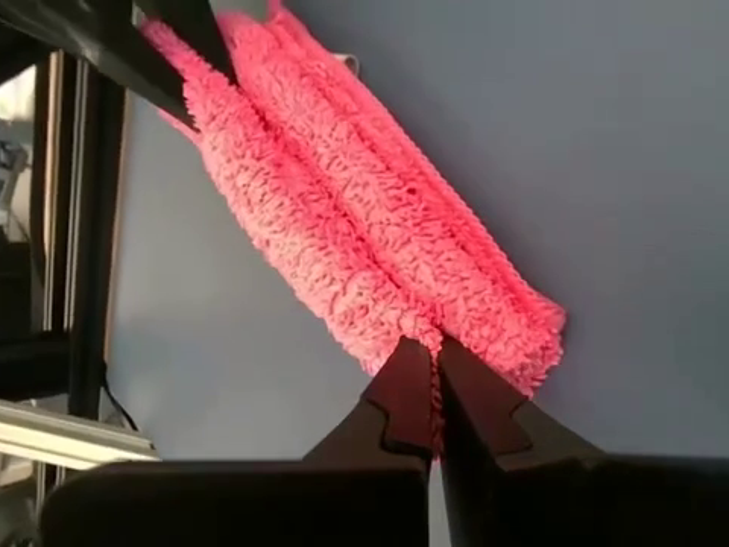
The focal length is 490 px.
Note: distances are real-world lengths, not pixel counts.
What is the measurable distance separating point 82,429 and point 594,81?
0.321 m

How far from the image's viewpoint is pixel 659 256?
0.092 metres

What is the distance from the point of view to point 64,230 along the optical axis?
0.334 m

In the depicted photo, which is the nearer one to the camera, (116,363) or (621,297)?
(621,297)

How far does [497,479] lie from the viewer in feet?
0.190

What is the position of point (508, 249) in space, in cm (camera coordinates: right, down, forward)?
(3.4, -0.5, 11.4)

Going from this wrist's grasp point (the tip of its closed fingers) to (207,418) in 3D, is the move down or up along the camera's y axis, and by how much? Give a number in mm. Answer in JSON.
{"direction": "down", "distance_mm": 50}

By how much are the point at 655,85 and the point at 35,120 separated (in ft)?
1.188

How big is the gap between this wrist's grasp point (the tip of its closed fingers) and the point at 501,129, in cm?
5.6

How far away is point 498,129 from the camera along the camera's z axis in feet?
0.373

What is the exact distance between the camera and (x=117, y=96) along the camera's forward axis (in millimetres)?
279

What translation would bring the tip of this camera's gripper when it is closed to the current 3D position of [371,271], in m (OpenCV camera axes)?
(-0.012, -0.020, 0.001)

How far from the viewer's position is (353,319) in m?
0.107

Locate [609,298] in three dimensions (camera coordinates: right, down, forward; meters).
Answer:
(0.051, 0.005, 0.099)

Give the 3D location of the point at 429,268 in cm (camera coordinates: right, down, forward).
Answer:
(1.4, -0.1, 10.6)

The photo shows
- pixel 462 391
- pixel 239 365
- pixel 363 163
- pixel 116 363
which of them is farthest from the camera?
pixel 116 363

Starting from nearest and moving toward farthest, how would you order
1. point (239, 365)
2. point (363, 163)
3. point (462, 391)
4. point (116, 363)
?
point (462, 391), point (363, 163), point (239, 365), point (116, 363)

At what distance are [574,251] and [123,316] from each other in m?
0.279

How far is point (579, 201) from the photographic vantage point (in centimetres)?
10.2

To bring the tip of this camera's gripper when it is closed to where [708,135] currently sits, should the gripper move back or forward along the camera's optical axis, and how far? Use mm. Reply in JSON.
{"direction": "back", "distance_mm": 23}

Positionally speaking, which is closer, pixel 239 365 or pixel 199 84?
pixel 199 84

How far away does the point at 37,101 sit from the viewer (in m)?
0.319

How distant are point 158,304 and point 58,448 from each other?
0.113 m

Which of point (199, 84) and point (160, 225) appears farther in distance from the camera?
point (160, 225)

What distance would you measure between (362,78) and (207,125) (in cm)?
4.8

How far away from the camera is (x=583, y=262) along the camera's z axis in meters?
0.102

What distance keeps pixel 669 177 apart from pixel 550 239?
0.026 metres
